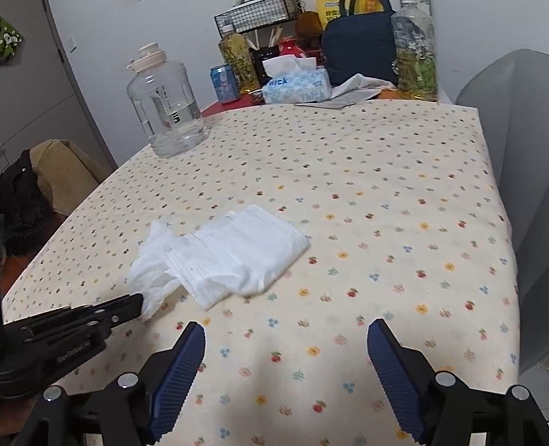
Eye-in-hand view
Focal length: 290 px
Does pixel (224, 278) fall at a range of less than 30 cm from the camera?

yes

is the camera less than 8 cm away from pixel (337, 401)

no

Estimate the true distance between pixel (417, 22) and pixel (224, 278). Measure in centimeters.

54.9

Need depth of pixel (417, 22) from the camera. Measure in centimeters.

38.4

